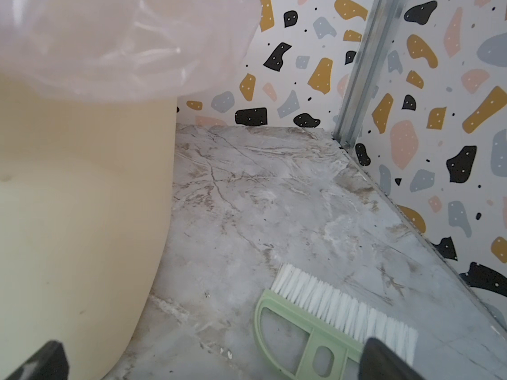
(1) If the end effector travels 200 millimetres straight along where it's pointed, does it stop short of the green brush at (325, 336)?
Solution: No.
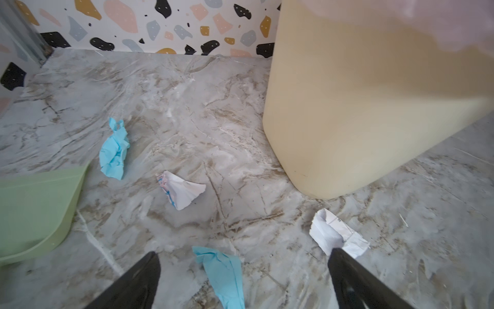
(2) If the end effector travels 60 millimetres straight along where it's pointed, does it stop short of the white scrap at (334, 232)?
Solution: Yes.
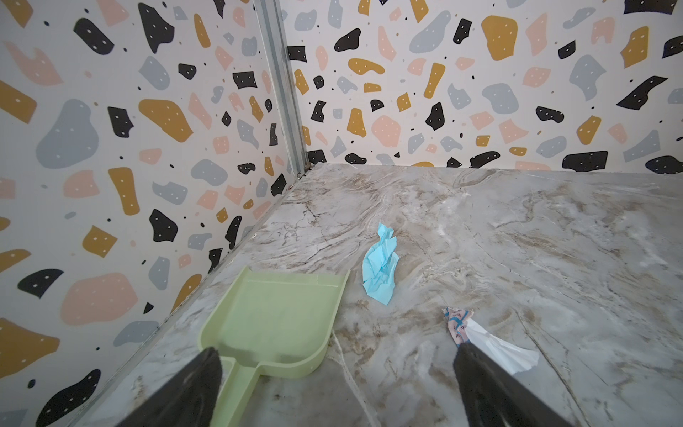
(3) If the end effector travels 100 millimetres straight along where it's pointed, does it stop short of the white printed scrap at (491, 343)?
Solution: No.
